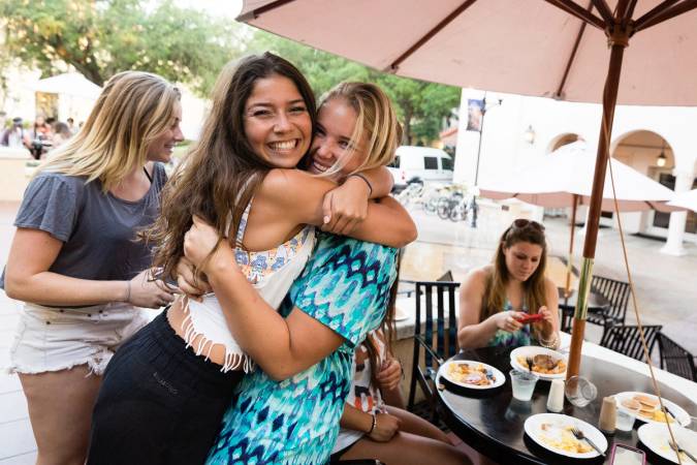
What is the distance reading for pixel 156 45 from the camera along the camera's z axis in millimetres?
21078

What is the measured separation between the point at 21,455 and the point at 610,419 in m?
3.24

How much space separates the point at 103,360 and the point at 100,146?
0.89 m

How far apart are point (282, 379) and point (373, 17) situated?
178cm

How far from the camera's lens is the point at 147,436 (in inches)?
50.9

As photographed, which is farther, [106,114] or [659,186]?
[659,186]

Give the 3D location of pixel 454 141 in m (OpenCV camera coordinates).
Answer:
(7.51, -6.45, 33.66)

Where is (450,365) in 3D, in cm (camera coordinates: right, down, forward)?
(58, 75, 271)

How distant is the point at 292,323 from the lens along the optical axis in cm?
136

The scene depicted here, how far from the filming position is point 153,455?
4.26 ft

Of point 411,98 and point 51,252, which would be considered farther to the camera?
point 411,98

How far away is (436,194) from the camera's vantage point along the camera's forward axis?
21.6m

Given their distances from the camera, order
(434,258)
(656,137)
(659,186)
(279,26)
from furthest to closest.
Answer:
(656,137) → (434,258) → (659,186) → (279,26)

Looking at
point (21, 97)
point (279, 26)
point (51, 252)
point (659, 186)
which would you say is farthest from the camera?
point (21, 97)

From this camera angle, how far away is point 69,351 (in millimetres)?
1902

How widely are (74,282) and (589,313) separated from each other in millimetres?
6740

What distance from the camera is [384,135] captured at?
164 cm

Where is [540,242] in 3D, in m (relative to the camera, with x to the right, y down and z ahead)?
(1.41, 0.07, 3.50)

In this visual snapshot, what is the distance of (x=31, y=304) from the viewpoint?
6.21ft

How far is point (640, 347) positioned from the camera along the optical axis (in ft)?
17.8

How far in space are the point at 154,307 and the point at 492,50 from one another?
6.99 ft

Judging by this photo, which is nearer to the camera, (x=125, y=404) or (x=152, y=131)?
(x=125, y=404)

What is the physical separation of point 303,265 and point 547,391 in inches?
72.5
